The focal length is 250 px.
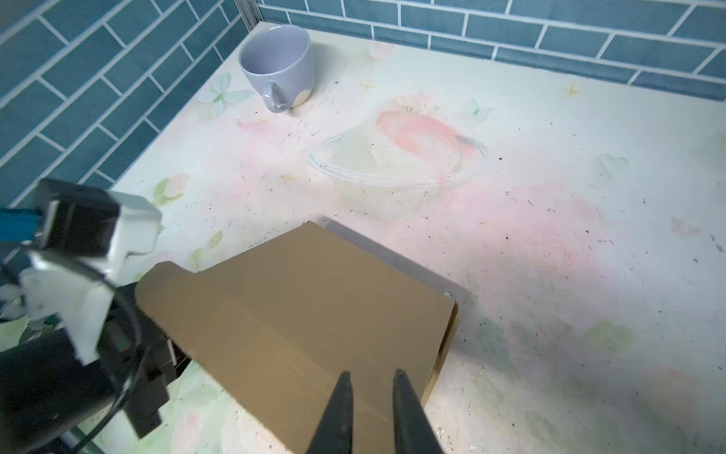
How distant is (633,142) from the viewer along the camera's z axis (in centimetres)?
36.1

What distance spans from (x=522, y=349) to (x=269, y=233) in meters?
0.345

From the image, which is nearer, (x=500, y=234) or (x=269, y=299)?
(x=269, y=299)

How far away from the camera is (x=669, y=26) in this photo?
354 mm

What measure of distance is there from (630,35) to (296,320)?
58.5cm

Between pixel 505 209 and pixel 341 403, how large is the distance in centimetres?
33.8

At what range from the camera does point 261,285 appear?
21.4cm

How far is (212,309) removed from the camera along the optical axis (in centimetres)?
18.2

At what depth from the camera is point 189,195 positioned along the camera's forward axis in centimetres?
41.7

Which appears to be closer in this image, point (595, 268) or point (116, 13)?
point (595, 268)

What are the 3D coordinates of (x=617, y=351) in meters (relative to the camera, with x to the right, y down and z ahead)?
(0.259, 0.111, 0.267)

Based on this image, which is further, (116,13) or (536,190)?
(116,13)

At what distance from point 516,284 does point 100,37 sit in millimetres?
720

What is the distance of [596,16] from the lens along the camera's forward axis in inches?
14.86

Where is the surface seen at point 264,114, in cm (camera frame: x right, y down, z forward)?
(-19.4, -21.2, 47.1)

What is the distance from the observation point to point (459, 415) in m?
0.260

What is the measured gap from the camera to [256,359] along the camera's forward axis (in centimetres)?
16.1

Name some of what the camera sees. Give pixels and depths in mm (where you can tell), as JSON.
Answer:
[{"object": "paper box", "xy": [314, 314], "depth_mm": 202}, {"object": "mug", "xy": [277, 62]}]
